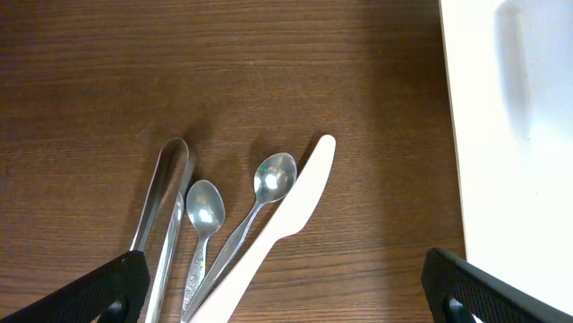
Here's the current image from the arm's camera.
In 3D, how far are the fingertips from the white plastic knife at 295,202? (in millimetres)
114
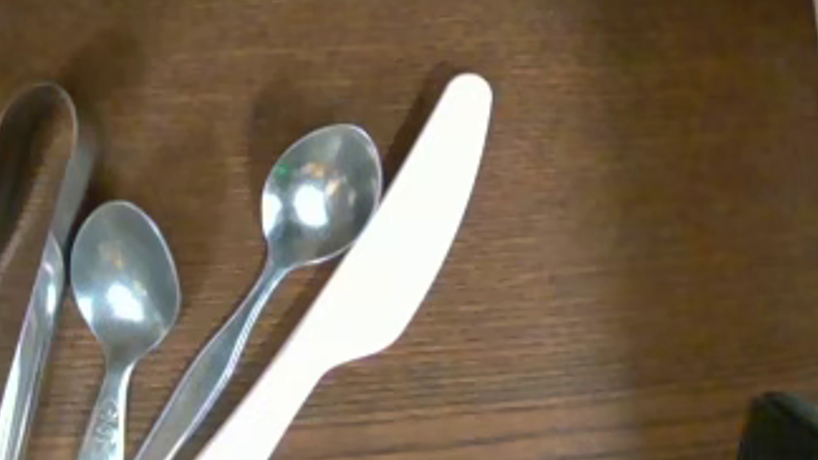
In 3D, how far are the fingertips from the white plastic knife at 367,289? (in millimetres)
113
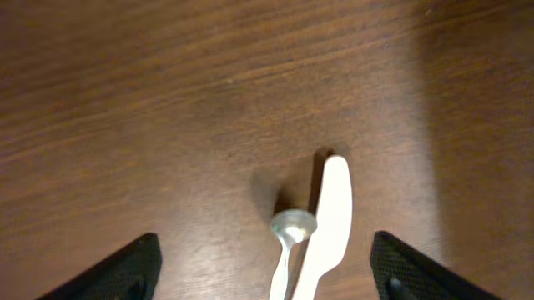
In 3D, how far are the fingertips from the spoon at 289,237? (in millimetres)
64
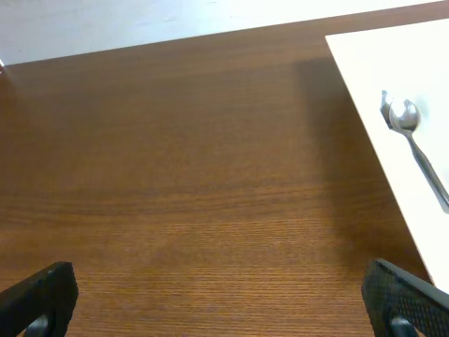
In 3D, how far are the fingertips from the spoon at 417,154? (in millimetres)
270
